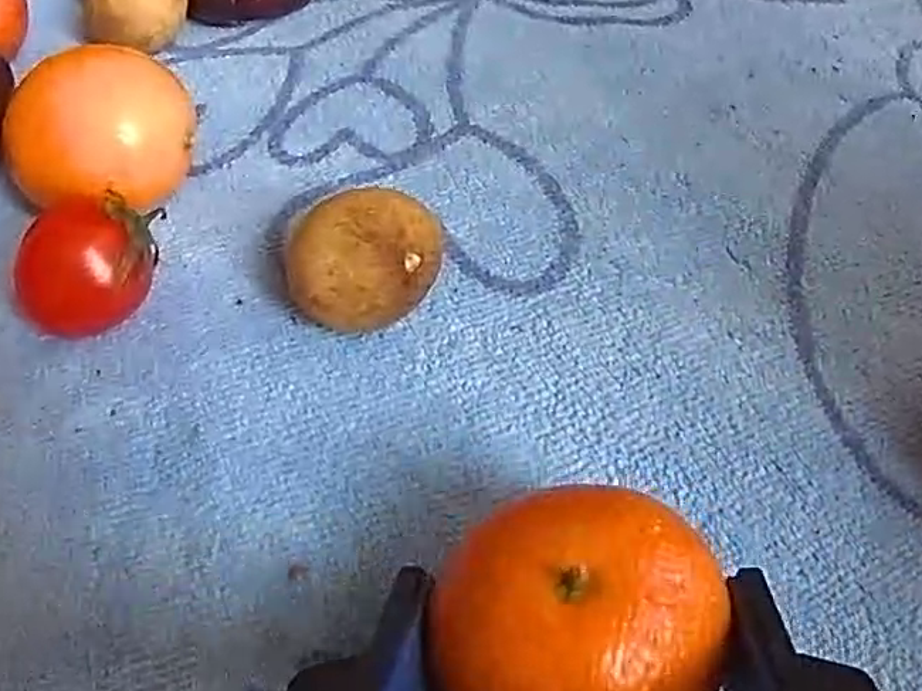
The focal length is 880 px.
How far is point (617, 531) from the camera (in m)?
0.105
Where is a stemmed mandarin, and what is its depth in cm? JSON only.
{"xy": [580, 629], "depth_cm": 9.8}
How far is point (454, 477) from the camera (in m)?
0.142
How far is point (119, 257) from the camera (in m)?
0.141
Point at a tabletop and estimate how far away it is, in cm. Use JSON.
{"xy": [726, 129], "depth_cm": 20.2}
